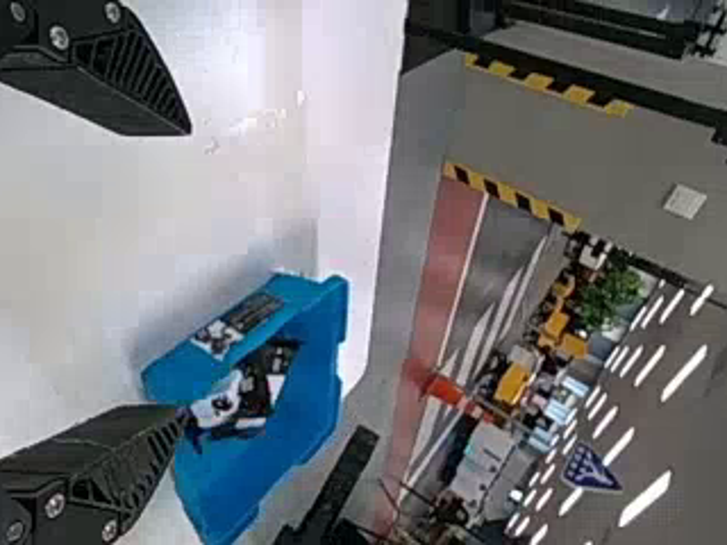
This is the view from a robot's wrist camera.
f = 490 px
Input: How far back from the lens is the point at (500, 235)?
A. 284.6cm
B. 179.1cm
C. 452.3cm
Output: C. 452.3cm
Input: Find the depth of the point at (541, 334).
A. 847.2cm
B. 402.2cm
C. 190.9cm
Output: A. 847.2cm
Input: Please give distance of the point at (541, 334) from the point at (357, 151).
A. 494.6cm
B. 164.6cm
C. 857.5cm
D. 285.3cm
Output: C. 857.5cm
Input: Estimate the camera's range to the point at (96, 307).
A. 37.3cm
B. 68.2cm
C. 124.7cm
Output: A. 37.3cm
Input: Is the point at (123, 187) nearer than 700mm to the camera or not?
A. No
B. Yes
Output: B. Yes
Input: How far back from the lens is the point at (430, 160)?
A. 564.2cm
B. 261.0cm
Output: B. 261.0cm
